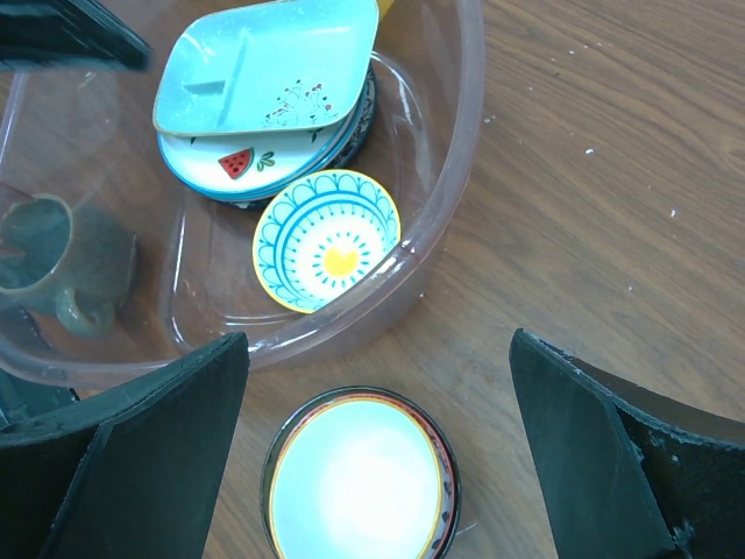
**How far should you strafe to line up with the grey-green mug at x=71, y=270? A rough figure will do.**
left: 10 inches

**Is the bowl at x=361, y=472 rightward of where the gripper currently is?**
no

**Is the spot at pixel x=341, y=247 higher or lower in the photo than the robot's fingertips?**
higher

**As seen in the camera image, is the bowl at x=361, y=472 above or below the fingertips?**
below

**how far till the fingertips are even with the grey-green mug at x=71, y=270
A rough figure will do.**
roughly 7 inches

